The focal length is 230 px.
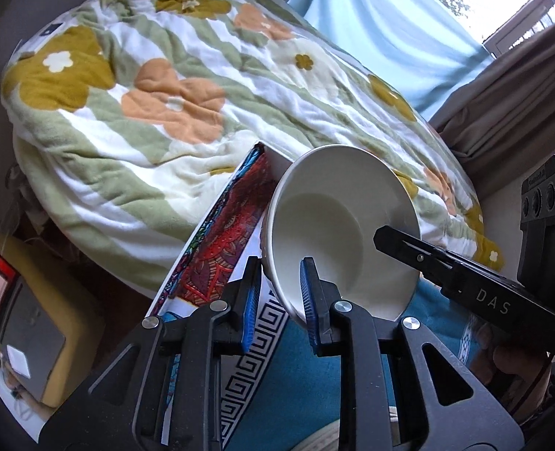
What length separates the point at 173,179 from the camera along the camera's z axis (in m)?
0.363

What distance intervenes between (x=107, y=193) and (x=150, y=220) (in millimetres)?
89

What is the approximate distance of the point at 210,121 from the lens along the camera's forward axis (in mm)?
441

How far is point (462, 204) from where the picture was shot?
0.789 m

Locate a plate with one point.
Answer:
(317, 440)

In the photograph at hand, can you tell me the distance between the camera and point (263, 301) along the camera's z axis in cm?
18.8

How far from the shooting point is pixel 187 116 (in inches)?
16.74

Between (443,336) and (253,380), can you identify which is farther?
(443,336)

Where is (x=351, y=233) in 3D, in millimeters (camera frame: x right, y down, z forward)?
(56, 7, 165)

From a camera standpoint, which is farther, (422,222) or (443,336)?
(422,222)

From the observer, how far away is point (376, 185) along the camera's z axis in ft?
0.479

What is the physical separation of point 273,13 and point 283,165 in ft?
3.187

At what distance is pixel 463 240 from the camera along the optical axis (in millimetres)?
658

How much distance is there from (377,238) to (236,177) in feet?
0.368

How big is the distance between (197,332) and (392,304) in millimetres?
125

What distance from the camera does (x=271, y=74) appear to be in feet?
1.760

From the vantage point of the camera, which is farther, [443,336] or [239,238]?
[443,336]

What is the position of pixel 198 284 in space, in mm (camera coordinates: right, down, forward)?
(-62, 47, 168)
